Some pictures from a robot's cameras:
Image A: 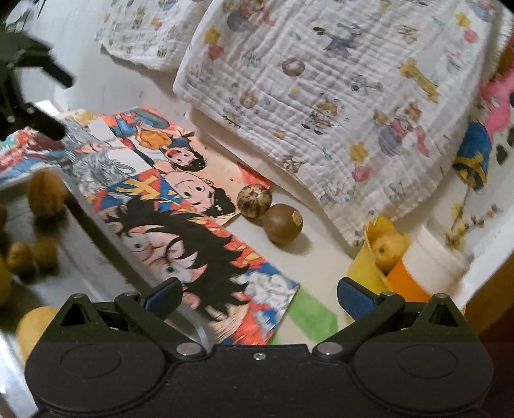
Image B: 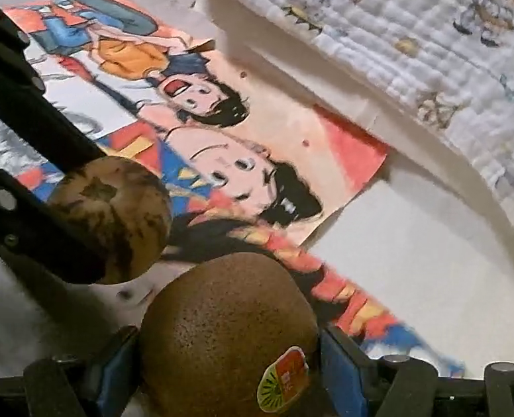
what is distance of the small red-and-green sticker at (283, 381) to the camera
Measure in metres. 0.13 meters.
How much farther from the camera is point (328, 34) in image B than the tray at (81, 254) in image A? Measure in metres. 0.18 meters.
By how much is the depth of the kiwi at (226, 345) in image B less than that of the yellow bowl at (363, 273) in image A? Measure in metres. 0.13 meters.
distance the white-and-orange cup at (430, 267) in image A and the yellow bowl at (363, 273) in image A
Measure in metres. 0.08 meters.
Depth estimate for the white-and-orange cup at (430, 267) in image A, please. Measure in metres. 0.21 meters.
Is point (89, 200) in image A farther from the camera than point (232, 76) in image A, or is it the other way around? Point (232, 76) in image A.
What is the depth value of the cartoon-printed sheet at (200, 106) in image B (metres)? 0.40 meters.
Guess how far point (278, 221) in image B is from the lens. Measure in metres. 0.32 meters.
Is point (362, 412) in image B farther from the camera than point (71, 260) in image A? No.
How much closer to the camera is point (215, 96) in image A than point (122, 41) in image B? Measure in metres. 0.08 meters.
